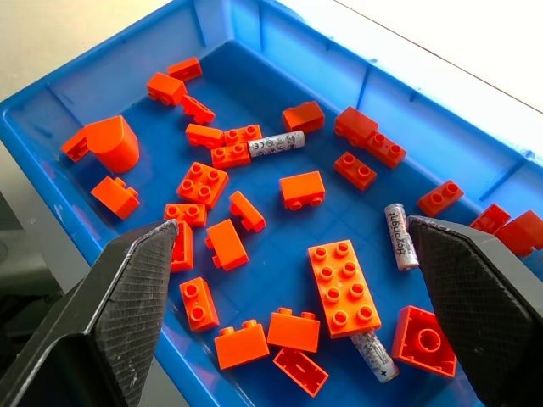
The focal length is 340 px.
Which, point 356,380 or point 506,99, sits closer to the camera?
point 356,380

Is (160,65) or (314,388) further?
(160,65)

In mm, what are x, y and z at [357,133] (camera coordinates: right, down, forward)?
(68, -52, 252)

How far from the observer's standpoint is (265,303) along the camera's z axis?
0.696 ft

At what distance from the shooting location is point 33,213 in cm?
26.0

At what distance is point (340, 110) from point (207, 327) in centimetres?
19.6

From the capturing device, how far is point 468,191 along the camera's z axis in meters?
0.23

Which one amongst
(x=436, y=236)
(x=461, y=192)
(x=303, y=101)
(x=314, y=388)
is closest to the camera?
(x=436, y=236)

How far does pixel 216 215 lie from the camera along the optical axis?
0.24m

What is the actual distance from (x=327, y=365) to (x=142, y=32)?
0.28m

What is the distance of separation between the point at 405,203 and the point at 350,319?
0.320 feet

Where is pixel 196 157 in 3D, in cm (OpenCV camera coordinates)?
(-5.7, -3.7, 27.0)

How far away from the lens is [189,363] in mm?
150

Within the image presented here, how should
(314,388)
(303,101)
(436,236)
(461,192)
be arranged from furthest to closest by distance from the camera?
(303,101) → (461,192) → (314,388) → (436,236)

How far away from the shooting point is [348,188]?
24.5 cm

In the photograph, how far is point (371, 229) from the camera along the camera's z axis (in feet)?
0.75

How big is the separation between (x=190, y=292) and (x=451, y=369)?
14.8 centimetres

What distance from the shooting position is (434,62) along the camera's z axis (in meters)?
0.30

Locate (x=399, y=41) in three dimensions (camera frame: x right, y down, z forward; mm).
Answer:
(126, -154, 317)

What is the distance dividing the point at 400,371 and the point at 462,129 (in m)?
0.15

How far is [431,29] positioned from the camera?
1.080 ft

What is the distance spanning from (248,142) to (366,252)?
11.9 centimetres

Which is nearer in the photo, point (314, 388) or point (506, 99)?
point (314, 388)
